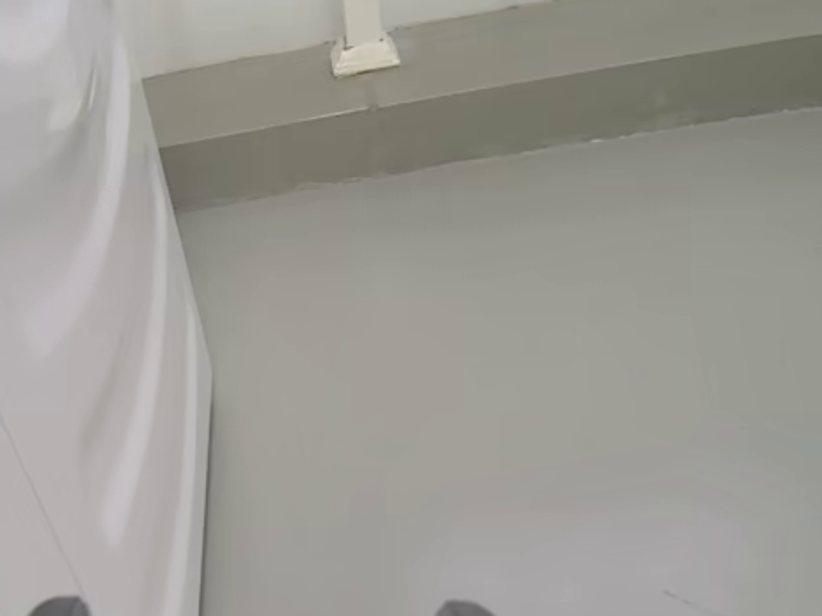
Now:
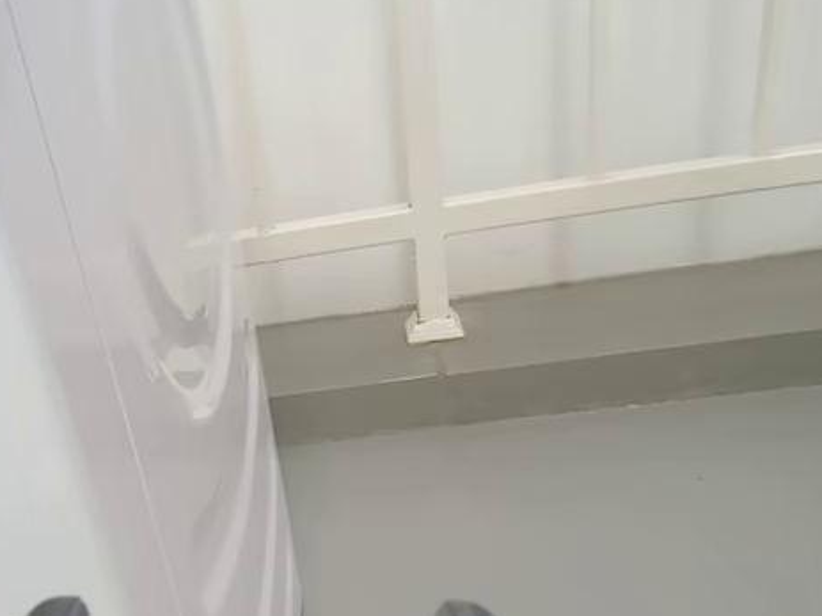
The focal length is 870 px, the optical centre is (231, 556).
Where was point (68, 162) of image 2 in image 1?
out of view
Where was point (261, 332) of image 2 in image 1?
[155, 78]
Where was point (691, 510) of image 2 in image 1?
[663, 256]
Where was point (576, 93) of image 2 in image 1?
out of view
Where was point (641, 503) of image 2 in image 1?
[606, 251]
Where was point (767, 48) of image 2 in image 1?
out of view
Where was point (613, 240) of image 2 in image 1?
out of view
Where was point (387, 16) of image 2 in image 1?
out of view
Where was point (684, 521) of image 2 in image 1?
[655, 269]
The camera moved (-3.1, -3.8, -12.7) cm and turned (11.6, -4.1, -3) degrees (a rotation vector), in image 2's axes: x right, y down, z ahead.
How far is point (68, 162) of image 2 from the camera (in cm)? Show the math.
Match in image 1: out of view, so can't triangulate
Estimated depth ≈ 29.5 cm
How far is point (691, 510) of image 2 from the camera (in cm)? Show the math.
Match in image 1: (663, 256)
Lens distortion: small
With the camera's turn undone = (663, 256) rotated by (-11.6, 4.1, 3) degrees = (732, 459)
Shift in y = 459 - 510 = -51 px
Pixels from centre = 459 - 556 = -97 px
Depth = (focal length · move down - pixels from centre · move ahead) / shift = (870 · (-3.8) - (-97) · (-12.7)) / (-51) = (-3306 - 1231.9) / (-51) = -4537.9 / (-51) = 89.0 cm
